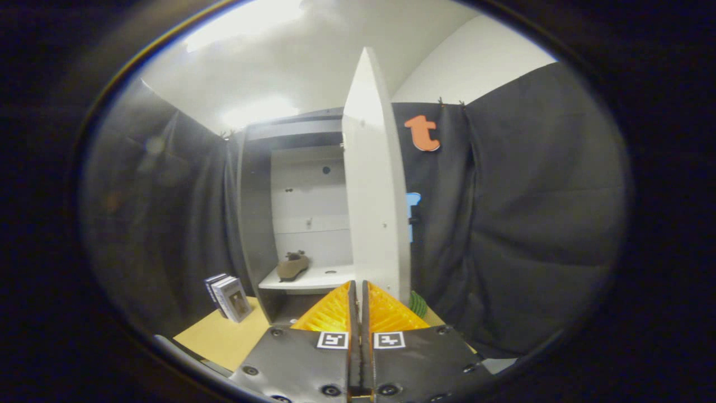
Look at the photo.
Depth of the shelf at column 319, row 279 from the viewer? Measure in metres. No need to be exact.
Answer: 0.57 metres
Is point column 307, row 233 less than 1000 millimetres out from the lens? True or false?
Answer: true
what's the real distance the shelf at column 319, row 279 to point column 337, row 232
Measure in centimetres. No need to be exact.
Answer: 30 centimetres
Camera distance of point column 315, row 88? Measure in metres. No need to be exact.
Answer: 1.76 metres
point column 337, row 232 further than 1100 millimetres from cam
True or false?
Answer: false
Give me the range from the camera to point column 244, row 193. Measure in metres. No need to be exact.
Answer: 0.51 metres
